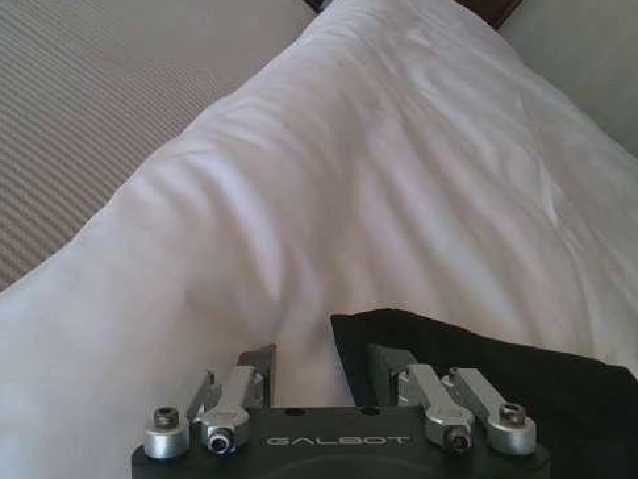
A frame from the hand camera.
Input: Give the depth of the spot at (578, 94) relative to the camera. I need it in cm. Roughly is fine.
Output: I'd estimate 315 cm.
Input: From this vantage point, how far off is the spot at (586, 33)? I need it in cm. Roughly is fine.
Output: It's roughly 299 cm from the lens.
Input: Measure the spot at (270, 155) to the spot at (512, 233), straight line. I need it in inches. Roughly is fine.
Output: They're about 9 in apart.
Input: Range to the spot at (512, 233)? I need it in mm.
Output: The spot at (512, 233) sits about 438 mm away.
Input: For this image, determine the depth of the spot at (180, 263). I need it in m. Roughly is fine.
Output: About 0.22 m from the camera.
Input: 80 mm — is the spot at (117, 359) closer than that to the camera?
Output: No
